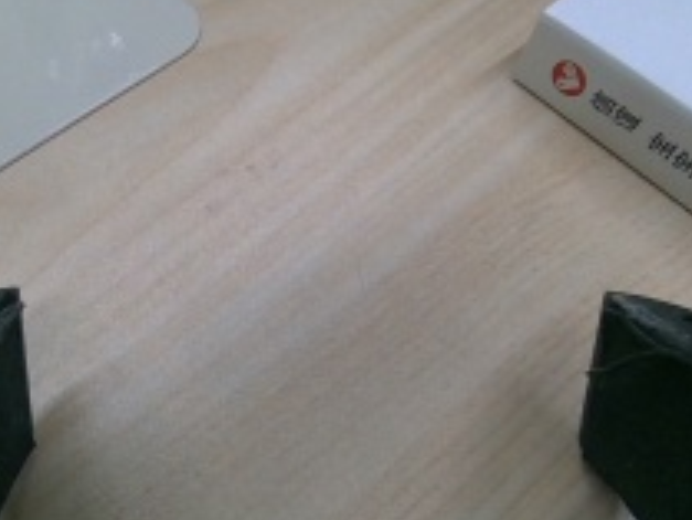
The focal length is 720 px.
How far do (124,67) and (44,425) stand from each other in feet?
0.228

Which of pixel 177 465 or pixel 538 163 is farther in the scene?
pixel 538 163

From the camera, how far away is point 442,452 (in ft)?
0.337

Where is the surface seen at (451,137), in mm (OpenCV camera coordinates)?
(18, -22, 133)

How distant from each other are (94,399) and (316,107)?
0.066m

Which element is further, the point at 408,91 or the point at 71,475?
the point at 408,91

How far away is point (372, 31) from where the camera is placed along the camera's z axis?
0.476ft

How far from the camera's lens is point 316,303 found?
0.112 metres

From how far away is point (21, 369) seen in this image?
0.272 feet

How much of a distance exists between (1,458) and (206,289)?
43 mm

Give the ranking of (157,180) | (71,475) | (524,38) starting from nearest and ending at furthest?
(71,475), (157,180), (524,38)

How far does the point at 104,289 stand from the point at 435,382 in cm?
5.3

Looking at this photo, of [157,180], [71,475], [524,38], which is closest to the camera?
[71,475]

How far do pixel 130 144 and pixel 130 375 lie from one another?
44mm

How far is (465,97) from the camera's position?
0.454 ft

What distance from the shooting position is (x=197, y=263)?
0.114m

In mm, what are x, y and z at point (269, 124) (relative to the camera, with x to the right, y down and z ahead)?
(-14, -24, 130)

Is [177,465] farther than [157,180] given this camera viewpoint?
No

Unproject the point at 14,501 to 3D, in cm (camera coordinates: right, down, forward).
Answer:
(-4.5, 3.3, 9.1)

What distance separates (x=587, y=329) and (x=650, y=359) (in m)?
0.033

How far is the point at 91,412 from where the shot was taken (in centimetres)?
9.9

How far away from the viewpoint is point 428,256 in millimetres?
119

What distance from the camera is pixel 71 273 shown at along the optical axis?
110 mm
